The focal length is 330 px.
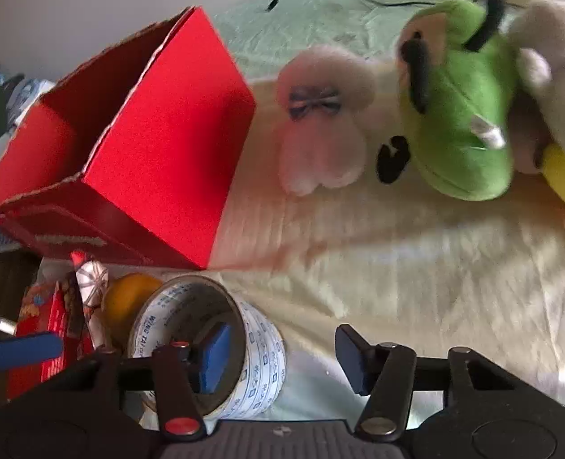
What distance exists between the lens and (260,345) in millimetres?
170

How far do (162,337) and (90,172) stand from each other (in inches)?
4.41

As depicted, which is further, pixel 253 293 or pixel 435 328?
pixel 253 293

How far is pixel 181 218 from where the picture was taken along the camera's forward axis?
0.769 ft

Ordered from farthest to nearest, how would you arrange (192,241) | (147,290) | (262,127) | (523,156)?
1. (262,127)
2. (192,241)
3. (147,290)
4. (523,156)

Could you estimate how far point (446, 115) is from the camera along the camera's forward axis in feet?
0.434

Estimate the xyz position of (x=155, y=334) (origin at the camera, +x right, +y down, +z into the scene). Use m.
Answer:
(-0.081, 0.066, 0.194)

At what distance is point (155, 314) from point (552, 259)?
256 millimetres

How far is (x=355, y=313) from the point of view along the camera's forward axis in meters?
0.199

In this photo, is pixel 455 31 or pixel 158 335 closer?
pixel 455 31

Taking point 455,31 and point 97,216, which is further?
point 97,216

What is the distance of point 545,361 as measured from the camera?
13.7 cm

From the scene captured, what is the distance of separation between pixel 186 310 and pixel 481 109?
0.202 m

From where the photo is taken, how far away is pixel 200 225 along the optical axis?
255mm

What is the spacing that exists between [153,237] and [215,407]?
121 mm

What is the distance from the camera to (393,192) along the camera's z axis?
0.230 metres

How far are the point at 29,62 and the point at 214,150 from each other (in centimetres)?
86.6

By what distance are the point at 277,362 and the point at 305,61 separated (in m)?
0.214

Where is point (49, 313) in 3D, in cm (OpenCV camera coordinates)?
(-21.8, 7.5, 25.1)

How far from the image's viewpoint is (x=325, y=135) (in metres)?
0.229

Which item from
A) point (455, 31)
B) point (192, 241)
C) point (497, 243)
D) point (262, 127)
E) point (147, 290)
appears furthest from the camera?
point (262, 127)

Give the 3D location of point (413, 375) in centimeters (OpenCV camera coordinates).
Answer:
(3.4, 3.7, 7.5)

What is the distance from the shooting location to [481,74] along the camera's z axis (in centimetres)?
12.8
